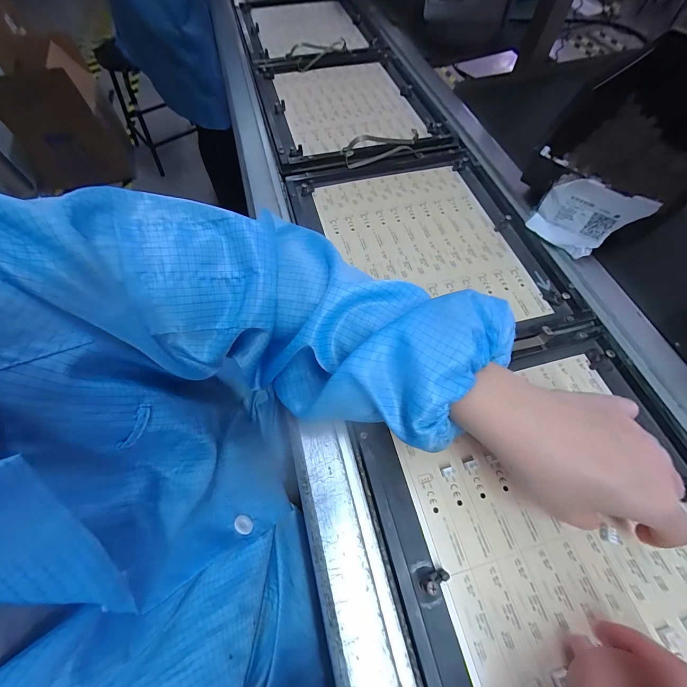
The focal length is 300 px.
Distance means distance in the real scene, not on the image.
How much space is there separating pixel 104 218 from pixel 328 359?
17.0 centimetres

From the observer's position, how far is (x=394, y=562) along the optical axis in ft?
0.71

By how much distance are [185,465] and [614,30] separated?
1001 mm

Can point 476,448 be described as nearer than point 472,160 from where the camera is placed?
Yes

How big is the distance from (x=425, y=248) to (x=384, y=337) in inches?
8.67

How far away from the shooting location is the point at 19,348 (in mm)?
148

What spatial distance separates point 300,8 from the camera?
0.77 m

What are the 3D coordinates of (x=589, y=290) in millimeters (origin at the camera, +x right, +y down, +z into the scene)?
(265, -57, 324)

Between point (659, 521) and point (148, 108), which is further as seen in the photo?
point (148, 108)

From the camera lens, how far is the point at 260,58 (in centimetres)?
57.6

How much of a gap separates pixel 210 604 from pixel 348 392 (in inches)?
8.67

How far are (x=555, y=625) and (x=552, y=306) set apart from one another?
0.892 ft

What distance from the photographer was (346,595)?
0.21 m

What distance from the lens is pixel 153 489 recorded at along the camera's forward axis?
240mm

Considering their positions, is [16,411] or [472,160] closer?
[16,411]

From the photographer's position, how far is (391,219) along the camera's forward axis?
15.16 inches

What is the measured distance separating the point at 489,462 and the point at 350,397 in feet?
0.45

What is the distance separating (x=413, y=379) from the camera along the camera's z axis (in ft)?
0.57

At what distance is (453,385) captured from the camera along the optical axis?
17.1 centimetres

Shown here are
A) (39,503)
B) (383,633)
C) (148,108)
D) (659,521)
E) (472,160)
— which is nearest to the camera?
(39,503)

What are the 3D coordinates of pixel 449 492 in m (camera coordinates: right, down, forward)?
(0.086, 0.120, 0.244)

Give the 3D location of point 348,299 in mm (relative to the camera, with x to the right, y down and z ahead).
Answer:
(3, -29, 201)

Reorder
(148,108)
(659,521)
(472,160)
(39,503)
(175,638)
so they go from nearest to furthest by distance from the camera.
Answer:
1. (39,503)
2. (659,521)
3. (175,638)
4. (472,160)
5. (148,108)
